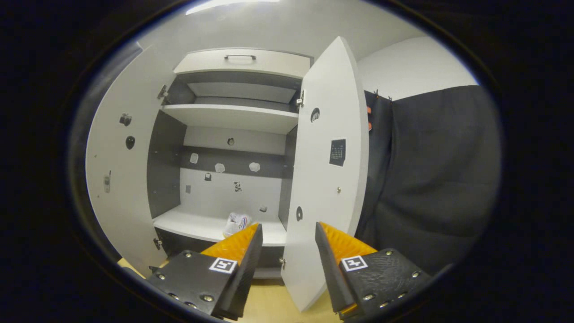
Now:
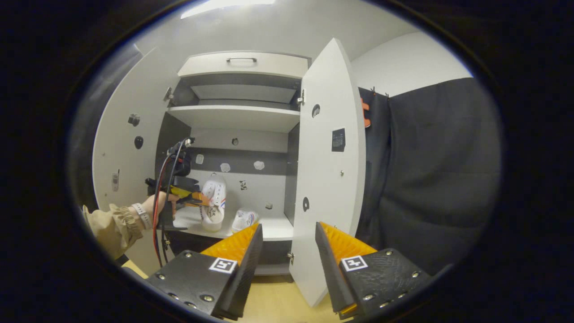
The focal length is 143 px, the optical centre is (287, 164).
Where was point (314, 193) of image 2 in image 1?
[309, 204]
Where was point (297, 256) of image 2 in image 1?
[288, 262]
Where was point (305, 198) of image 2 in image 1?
[298, 207]
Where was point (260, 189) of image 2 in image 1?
[254, 192]
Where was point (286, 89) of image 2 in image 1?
[286, 89]
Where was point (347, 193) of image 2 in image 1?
[343, 211]
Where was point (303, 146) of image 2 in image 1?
[300, 151]
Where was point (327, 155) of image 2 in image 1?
[324, 166]
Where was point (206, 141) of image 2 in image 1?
[201, 139]
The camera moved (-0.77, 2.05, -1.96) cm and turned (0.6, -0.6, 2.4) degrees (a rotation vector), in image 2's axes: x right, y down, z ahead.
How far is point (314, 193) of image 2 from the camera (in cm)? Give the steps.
Same point in image 1: (309, 204)
Lens distortion: too large to triangulate
Depth ≈ 28.4 cm
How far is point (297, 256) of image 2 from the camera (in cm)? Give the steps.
Same point in image 1: (288, 262)
Lens distortion: too large to triangulate
Depth ≈ 35.0 cm
